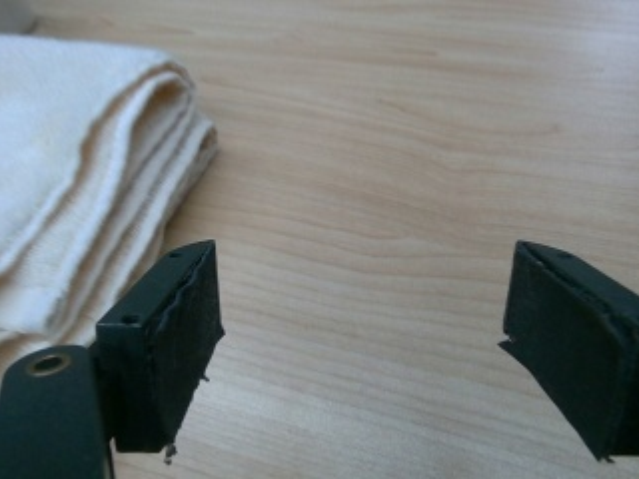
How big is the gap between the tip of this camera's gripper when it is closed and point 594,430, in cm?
6.0

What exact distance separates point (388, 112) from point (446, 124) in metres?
0.033

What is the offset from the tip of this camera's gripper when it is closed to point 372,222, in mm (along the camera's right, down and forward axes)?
(13, -14, 82)

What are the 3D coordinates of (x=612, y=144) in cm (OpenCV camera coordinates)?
(14.6, -4.7, 21.3)

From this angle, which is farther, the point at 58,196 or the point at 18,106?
the point at 18,106

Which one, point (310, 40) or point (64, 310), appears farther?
point (310, 40)

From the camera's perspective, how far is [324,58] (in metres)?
0.280

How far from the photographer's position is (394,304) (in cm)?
16.8

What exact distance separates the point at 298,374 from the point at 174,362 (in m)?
0.087

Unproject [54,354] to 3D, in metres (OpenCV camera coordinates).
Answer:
(-0.040, 0.017, 0.065)

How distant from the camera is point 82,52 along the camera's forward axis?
195 mm

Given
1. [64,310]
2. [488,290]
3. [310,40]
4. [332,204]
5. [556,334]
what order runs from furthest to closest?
[310,40], [332,204], [488,290], [64,310], [556,334]

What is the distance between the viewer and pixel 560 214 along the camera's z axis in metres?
0.189

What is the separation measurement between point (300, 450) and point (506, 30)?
284 millimetres

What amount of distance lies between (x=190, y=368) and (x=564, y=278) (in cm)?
7.0

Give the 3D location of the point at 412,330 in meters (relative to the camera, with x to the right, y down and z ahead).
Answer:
(0.035, 0.034, 0.161)

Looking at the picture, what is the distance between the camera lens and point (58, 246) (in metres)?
0.149

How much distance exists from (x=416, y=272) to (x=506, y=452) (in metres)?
0.071

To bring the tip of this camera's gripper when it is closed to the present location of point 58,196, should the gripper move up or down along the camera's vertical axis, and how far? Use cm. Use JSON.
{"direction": "up", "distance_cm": 2.2}

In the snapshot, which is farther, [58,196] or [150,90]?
[150,90]

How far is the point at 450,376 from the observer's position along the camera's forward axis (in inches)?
5.88

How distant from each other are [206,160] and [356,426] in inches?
5.74

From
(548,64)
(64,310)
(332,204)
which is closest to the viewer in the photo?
(64,310)

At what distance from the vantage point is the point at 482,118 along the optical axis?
232 mm

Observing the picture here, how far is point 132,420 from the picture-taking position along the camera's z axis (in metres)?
0.067

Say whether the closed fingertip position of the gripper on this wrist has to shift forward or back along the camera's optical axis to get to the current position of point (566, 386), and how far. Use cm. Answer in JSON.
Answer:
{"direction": "back", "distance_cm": 3.6}

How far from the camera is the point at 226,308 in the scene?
0.568 feet
